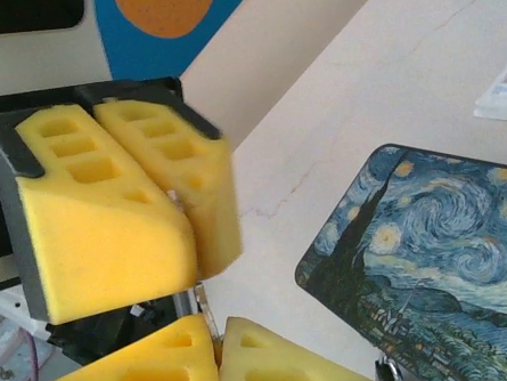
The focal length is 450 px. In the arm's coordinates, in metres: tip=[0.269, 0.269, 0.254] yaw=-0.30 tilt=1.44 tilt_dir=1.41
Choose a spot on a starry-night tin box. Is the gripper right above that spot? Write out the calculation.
Starry-night tin box: at (464, 273)
Spot straight below the gripper: (218, 341)
Gap right in the picture ≈ 0.019 m
Gap up in the picture ≈ 0.107 m
Picture right, in the arm's axes = (cos(yaw), sin(yaw)) = (cos(-0.30), sin(-0.30)) = (0.955, -0.296)
Picture up, in the arm's axes = (-sin(yaw), cos(yaw)) = (0.296, 0.955)
Move = gap right × picture right + gap up × picture up = 0.019 × (0.955, -0.296) + 0.107 × (0.296, 0.955) = (0.050, 0.097) m
New position = tip + move = (0.269, 0.269) + (0.050, 0.097) = (0.319, 0.366) m
Distance to move = √(0.050² + 0.097²) = 0.109 m
Lined up (within 0.02 m)? 0.109 ≥ 0.02, so no
